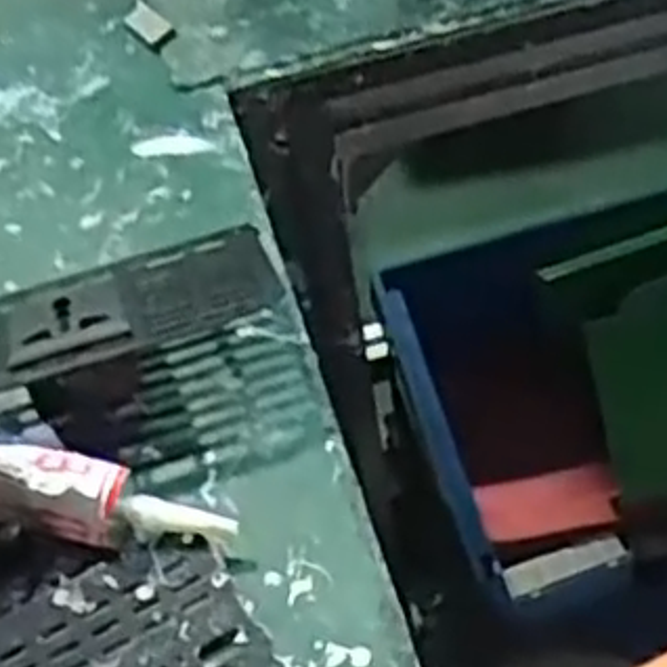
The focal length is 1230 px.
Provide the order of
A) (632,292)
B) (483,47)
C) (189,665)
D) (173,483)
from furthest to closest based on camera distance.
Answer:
(632,292) → (483,47) → (173,483) → (189,665)

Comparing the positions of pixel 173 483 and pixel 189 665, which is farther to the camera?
pixel 173 483

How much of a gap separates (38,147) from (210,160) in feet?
0.22

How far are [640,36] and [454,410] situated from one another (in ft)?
1.81

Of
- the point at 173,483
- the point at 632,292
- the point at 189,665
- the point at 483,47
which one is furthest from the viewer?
the point at 632,292

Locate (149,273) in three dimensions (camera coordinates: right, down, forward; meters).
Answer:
(-0.063, -0.019, 0.439)

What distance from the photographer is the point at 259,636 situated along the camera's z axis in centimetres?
36.6

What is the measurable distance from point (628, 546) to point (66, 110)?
64.2 centimetres

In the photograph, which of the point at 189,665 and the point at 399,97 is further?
the point at 399,97

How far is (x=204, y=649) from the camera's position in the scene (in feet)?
1.19

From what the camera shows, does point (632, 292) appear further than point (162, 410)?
Yes

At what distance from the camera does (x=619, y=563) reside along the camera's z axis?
970mm

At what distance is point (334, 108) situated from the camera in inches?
21.13

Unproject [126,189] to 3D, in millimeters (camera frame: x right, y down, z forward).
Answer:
(-78, -53, 487)

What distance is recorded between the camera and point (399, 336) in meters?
1.04

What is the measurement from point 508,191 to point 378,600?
1079 mm

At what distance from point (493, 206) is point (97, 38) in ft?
3.01

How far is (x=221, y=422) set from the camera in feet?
1.37

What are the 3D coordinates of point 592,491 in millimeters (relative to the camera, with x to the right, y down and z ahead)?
(224, 136, 1042)

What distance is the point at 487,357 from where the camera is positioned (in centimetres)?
105.1

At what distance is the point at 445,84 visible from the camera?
1.778 ft

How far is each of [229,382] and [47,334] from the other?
0.06 m

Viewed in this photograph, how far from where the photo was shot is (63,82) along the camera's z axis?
52.2 centimetres
